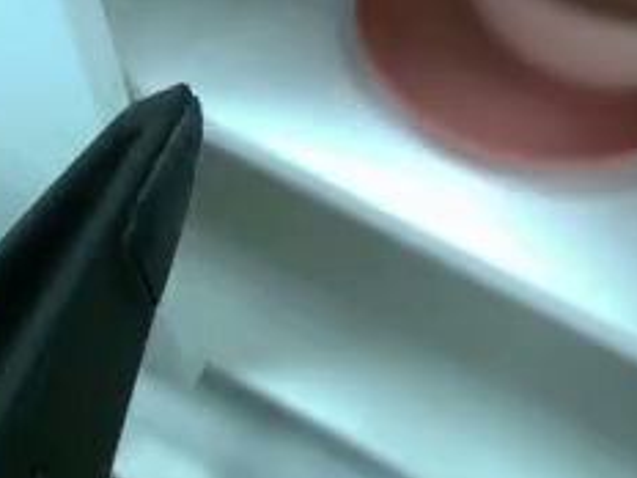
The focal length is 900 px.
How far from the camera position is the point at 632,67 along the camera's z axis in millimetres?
329

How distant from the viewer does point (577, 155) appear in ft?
1.138

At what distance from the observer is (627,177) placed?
1.149 feet

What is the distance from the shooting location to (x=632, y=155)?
1.129ft

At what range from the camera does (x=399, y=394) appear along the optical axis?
555 mm

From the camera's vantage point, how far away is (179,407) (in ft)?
2.092
